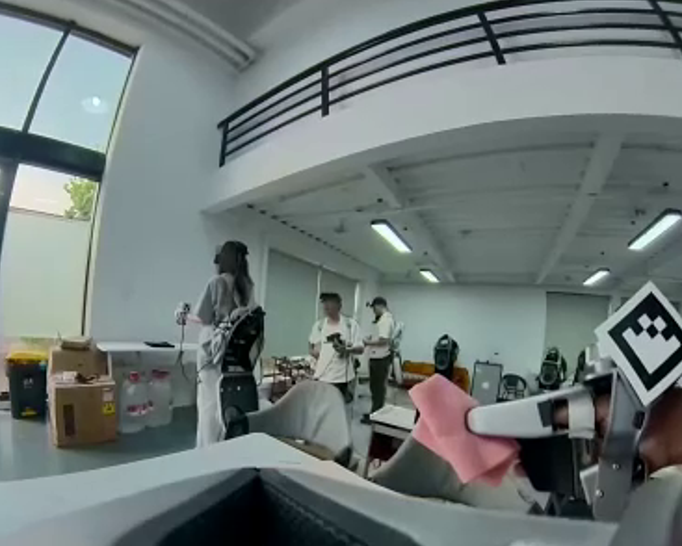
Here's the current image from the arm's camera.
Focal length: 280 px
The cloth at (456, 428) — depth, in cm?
23.6 centimeters
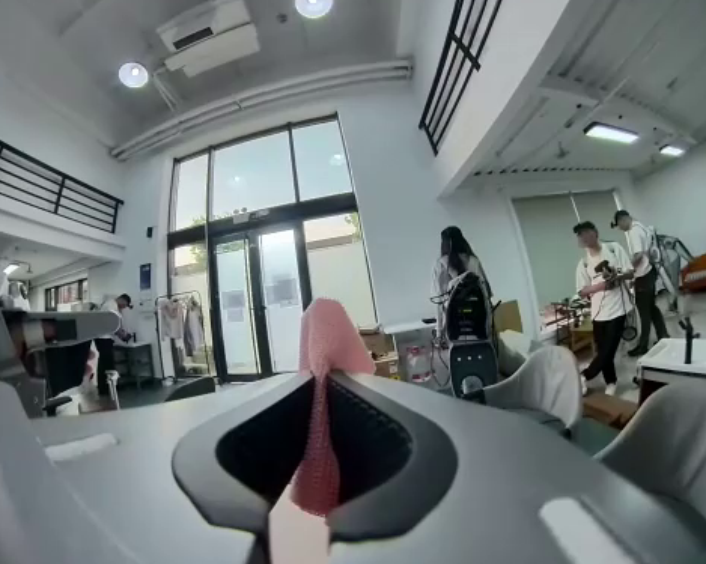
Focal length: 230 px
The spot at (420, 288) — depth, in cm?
287.1 centimeters
